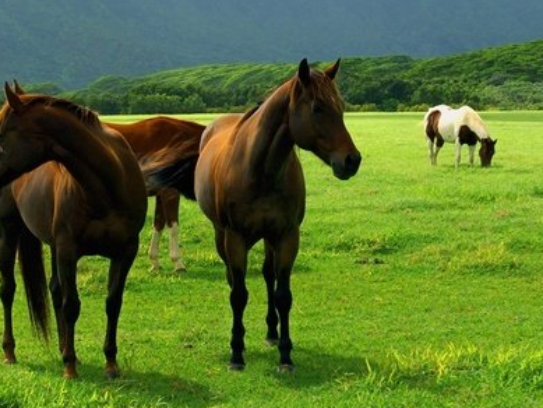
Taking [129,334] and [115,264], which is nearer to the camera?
[115,264]

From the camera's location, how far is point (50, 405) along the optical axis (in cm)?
671

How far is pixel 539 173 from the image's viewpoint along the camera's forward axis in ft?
78.1

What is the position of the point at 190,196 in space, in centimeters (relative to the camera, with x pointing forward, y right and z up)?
(1185, -111, 11)

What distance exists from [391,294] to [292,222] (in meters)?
3.96

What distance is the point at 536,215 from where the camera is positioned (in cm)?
1678

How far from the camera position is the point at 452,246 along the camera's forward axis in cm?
1448

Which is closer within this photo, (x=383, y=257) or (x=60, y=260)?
(x=60, y=260)

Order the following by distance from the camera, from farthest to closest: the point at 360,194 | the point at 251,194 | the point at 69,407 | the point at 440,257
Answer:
1. the point at 360,194
2. the point at 440,257
3. the point at 251,194
4. the point at 69,407

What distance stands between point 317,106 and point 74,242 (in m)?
2.43

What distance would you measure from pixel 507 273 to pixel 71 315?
7586 mm

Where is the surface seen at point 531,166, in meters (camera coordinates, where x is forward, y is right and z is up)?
(25.76, 7.48, 1.07)

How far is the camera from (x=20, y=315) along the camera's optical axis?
35.2 ft

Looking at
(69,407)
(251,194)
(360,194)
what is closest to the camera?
(69,407)

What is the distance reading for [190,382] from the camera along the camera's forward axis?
7.81 metres

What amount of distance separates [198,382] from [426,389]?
2.01 metres

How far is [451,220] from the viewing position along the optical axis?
16.6m

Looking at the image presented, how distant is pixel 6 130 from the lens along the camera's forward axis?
23.6 feet

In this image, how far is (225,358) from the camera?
342 inches

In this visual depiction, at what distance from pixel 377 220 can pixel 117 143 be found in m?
9.27

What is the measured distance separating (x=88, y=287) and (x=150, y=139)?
7.39ft

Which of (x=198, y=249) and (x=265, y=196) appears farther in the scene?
(x=198, y=249)

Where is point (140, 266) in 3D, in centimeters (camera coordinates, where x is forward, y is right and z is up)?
(1340, -204, -96)
